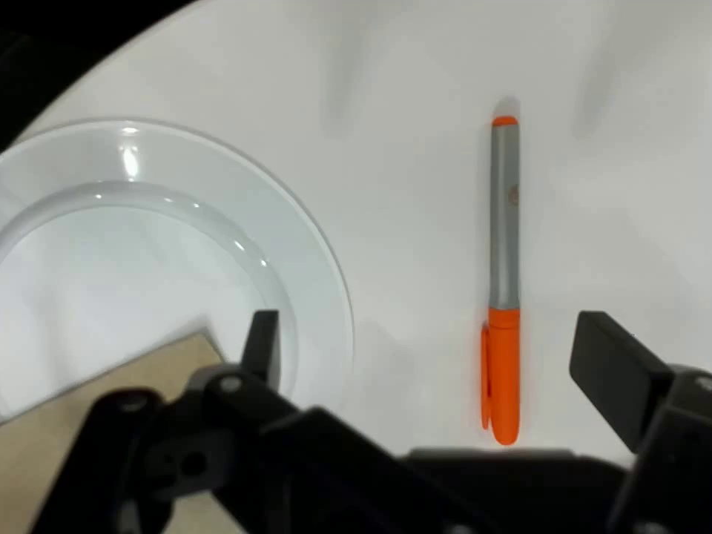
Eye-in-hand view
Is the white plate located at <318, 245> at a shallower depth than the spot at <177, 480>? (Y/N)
N.

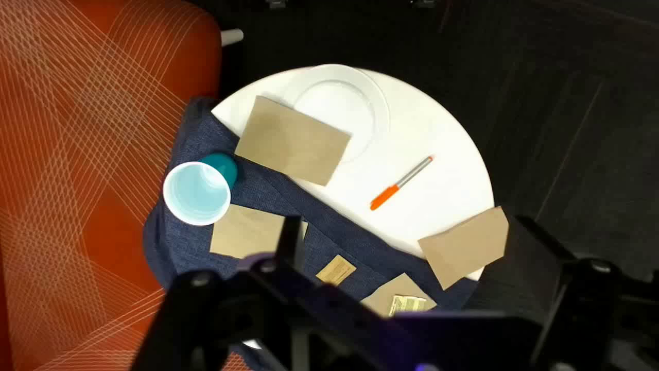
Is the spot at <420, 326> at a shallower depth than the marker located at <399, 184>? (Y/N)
Y.

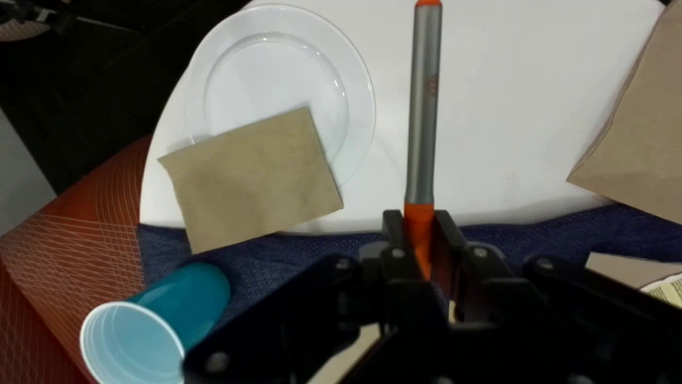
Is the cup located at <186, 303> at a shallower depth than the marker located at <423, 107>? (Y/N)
N.

